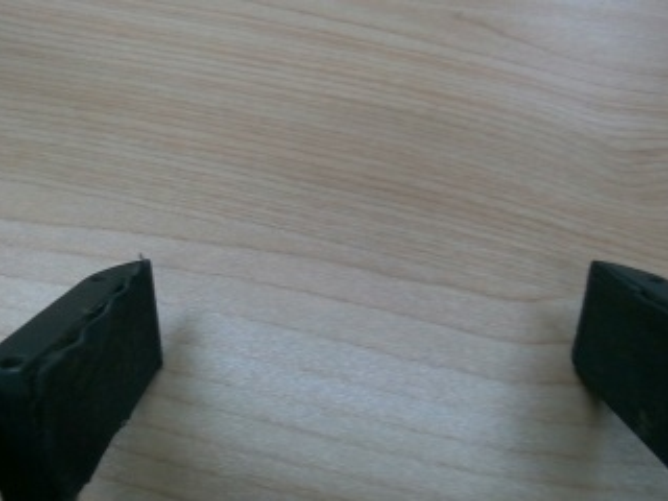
As seen in the photo, which lies farther from the camera: pixel (437, 479) or pixel (153, 107)?
Answer:
Pixel (153, 107).
what depth is pixel (512, 353) at
In inches, please.
Answer:
3.9 in.
How far does pixel (570, 393) lie from the point of view of this shot (inches)?
Answer:
3.7 in.
Compute the depth of pixel (280, 476) in camera coordinates. In inches, please.
Answer:
3.4 in.
Report the depth value at pixel (414, 126). In inches, please.
Answer:
5.0 in.
Give the depth of pixel (128, 401) relative to the camera. In inches, please.
Answer:
2.9 in.
